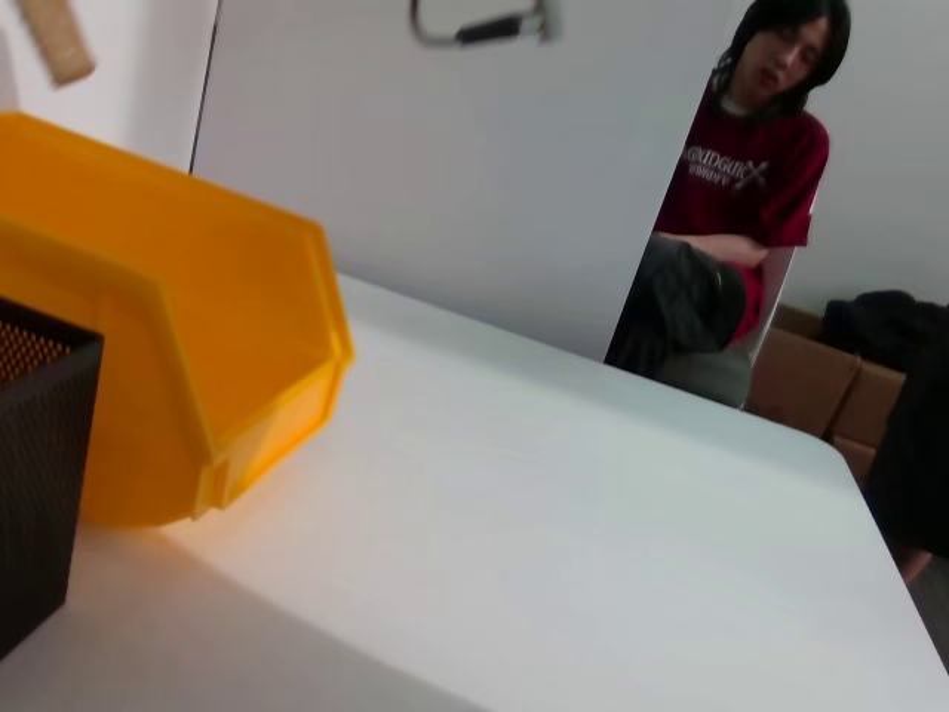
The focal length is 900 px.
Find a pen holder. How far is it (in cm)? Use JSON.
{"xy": [37, 476], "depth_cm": 28.8}
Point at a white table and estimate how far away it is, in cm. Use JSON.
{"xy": [593, 548], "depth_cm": 48.5}
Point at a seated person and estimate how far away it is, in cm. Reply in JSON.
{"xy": [734, 223], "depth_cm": 221.8}
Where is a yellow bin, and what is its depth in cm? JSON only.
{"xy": [178, 340], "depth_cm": 33.4}
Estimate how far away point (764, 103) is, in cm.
213.1
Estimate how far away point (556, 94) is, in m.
0.752
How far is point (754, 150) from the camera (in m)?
2.172
